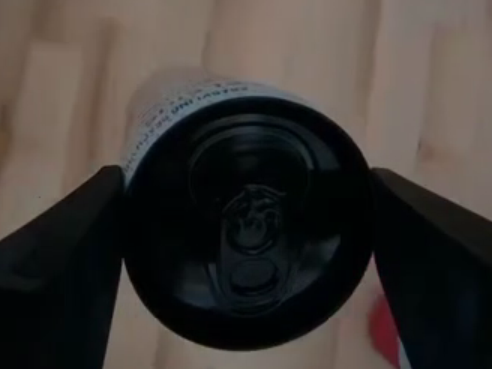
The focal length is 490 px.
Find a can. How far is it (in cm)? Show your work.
Pixel: (246, 236)
Endpoints: (125, 209), (371, 209)
Apparent span = 371 - 125 = 246 px
Physical span ≈ 4.8 cm
Distance = focal length · physical span / apparent span = 490 · 4.8 / 246 = 9.6 cm
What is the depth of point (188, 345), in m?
0.361
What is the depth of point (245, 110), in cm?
8.9
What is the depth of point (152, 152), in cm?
8.9
